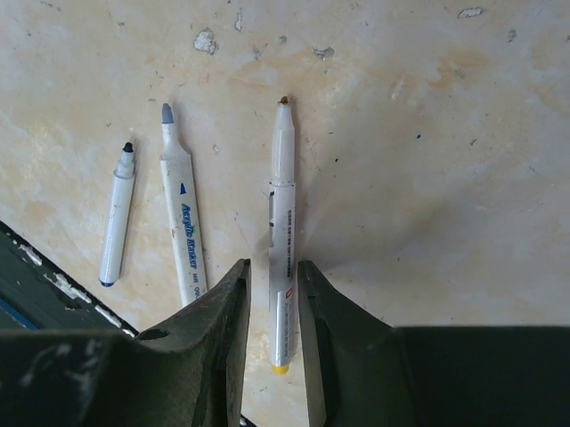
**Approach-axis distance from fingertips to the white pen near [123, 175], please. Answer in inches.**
1.3

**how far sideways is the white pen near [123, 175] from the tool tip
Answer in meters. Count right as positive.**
-0.068

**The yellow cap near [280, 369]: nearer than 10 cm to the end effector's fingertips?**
Yes

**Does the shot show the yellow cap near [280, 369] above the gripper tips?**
No

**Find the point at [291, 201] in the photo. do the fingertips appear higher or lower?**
Lower

